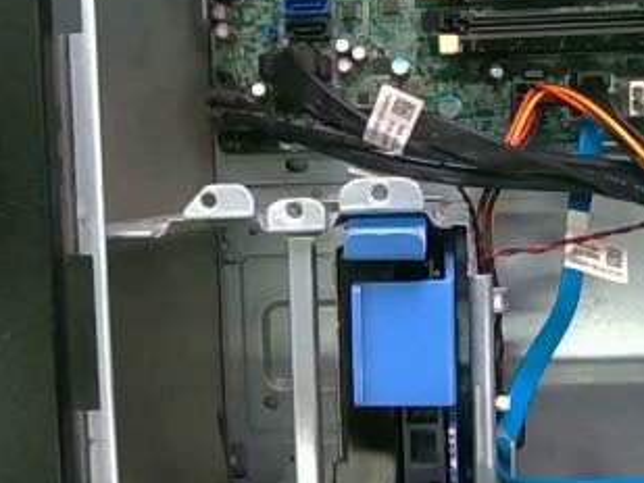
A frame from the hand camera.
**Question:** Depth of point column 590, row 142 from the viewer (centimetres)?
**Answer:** 26.2 cm

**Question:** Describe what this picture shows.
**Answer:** It shows the inside of a computer case, with a green circuit board, black and colored cables, metal brackets and a blue plastic piece.

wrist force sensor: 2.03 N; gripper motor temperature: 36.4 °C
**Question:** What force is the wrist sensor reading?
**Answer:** 2.03 N

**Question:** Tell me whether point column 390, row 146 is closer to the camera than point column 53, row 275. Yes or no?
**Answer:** No

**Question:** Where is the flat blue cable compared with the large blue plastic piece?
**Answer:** The flat blue cable is to the right of the large blue plastic piece.

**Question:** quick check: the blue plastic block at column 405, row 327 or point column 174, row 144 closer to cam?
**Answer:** The blue plastic block at column 405, row 327

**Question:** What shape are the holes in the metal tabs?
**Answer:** round

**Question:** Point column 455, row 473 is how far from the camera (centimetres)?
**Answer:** 17.9 cm

